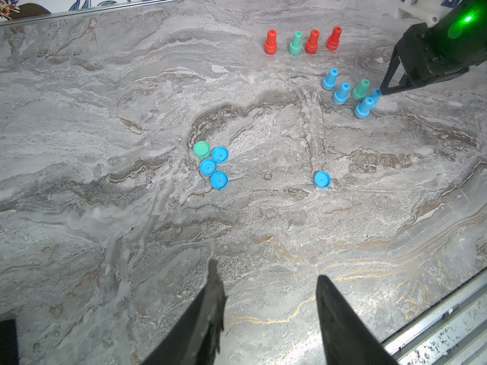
how far is the blue cap near (218, 180) in front of gripper along the direction its pointing
(Unit: centimeters) Leave out the unit.
Answer: 21.2
how far is the green cap near (358, 93) in front of gripper along the direction its pointing
(Unit: centimeters) Leave out the unit.
Answer: 35.2
Based on the hand-eye camera, up or down to aim at the green cap near (358, 93)?
Answer: up
Give the horizontal offset in the image from the fingertips to the blue cap near (218, 180). (Unit: centimeters) Leave out the unit. Positive means right.
Answer: -7.9
Where does the green cap near (358, 93) sit laterally compared with the fingertips? (Unit: centimeters) Leave out the unit. Positive means right.
Answer: 17.0
